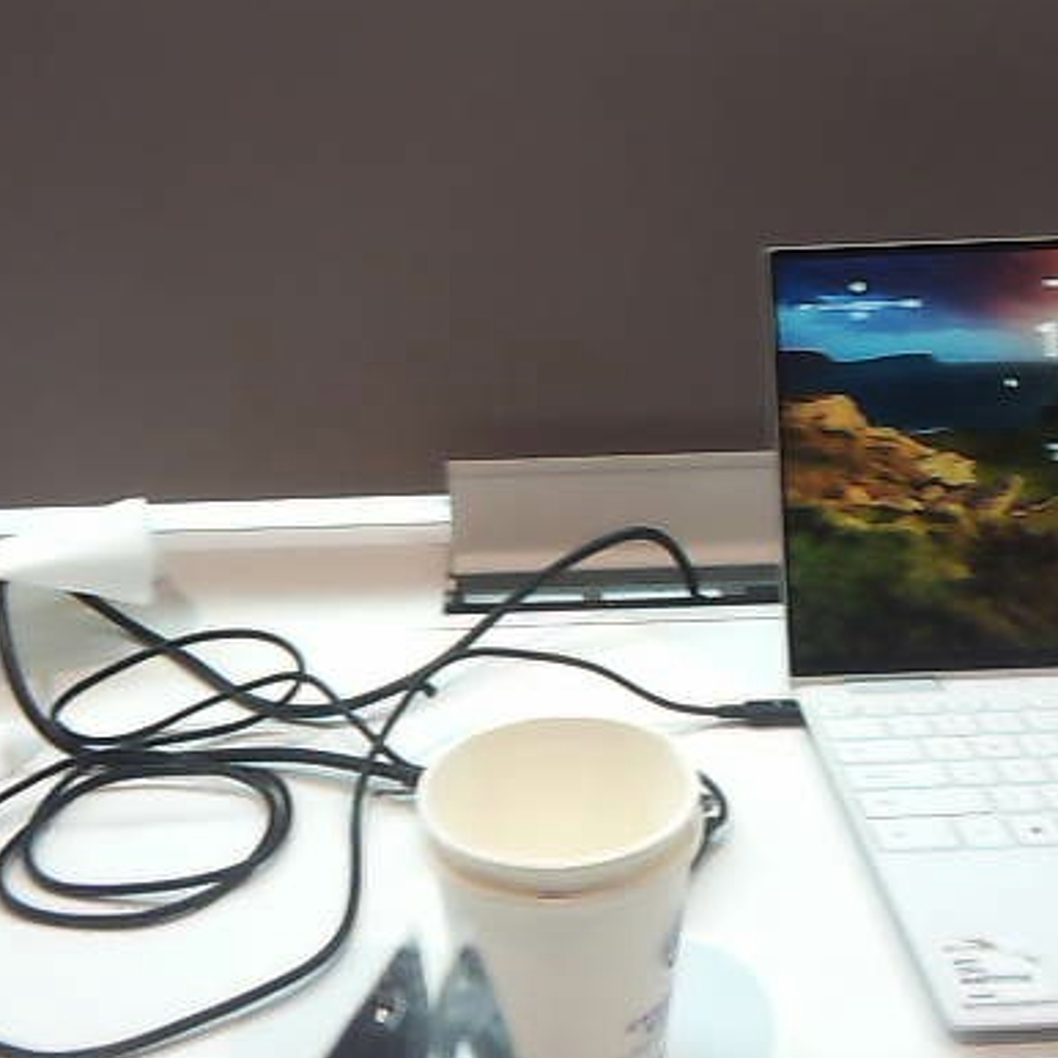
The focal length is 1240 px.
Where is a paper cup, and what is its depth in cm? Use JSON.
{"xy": [557, 820], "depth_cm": 35.5}
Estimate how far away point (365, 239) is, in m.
0.705
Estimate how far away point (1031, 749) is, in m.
0.497
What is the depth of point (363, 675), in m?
0.586
